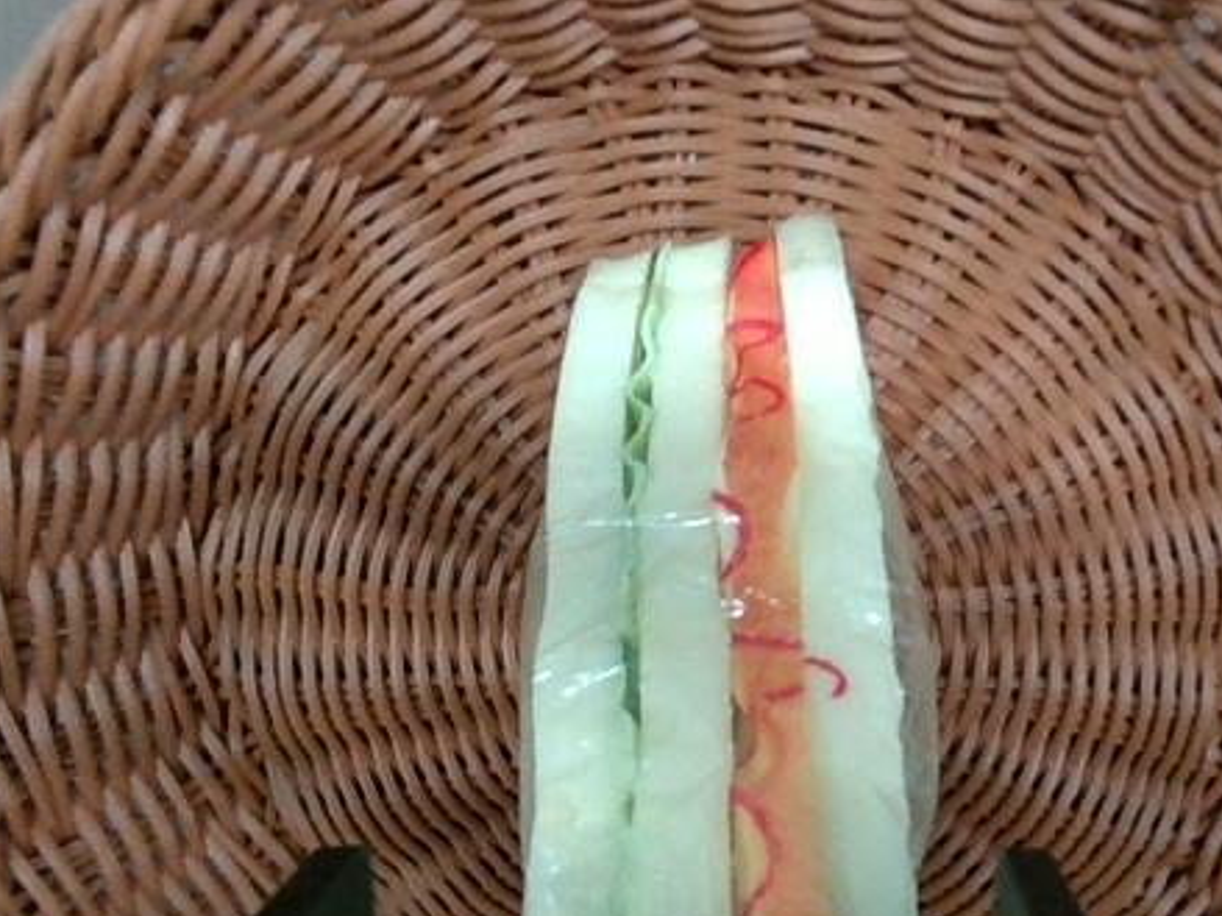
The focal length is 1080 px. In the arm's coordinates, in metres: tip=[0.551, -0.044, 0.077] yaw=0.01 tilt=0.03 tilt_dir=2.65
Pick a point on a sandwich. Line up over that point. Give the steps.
Sandwich: pixel (725, 761)
Going straight down, the gripper lands at: (693, 869)
Error right in the picture ≈ 0.006 m
Error up in the picture ≈ 0.027 m
Picture right, in the arm's axes = (cos(yaw), sin(yaw)) = (cos(0.01), sin(0.01)) = (1.000, 0.010)
Picture up, in the arm's axes = (-sin(yaw), cos(yaw)) = (-0.010, 1.000)
Move = error right · picture right + error up · picture up = 0.006 · (1.000, 0.010) + 0.027 · (-0.010, 1.000) = (0.006, 0.027) m
Goal = tip + move = (0.551, -0.044) + (0.006, 0.027) = (0.557, -0.017) m
Distance to move = √(0.006² + 0.027²) = 0.028 m
Lined up before moving (within 0.02 m)? 0.028 ≥ 0.02, so no
